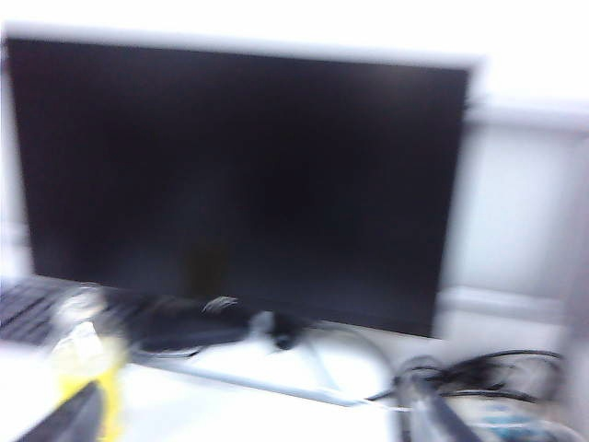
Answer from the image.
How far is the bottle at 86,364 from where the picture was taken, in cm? 36.8 cm
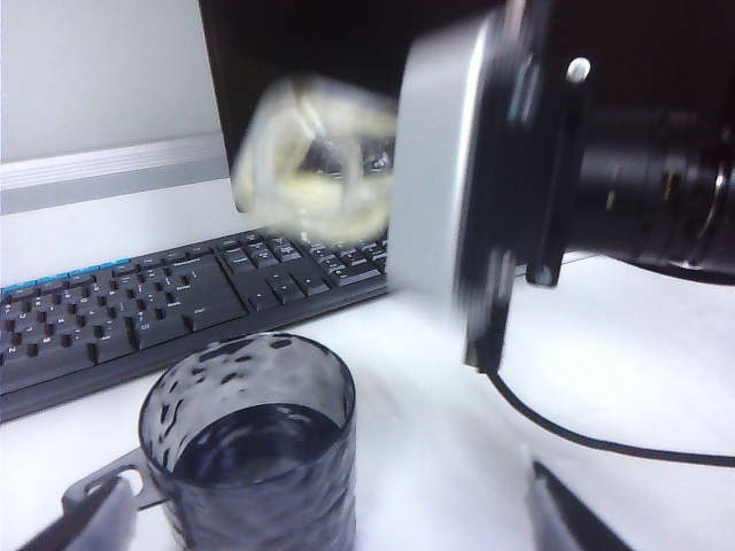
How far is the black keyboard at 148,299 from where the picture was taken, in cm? 37.2 cm
